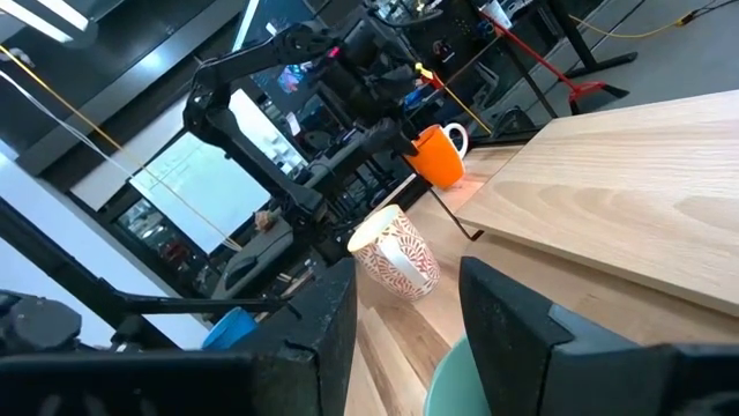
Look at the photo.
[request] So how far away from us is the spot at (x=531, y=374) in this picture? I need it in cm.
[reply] Roughly 6.7 centimetres from the viewpoint.
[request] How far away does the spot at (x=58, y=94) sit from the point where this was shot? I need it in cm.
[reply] Roughly 306.8 centimetres from the viewpoint.
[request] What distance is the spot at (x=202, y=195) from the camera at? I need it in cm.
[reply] About 335.5 centimetres from the camera.
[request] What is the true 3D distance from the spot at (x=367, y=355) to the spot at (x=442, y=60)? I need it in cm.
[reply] About 236.5 centimetres, straight-line.
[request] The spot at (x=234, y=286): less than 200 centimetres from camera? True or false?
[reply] True
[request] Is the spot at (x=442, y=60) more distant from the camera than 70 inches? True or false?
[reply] True
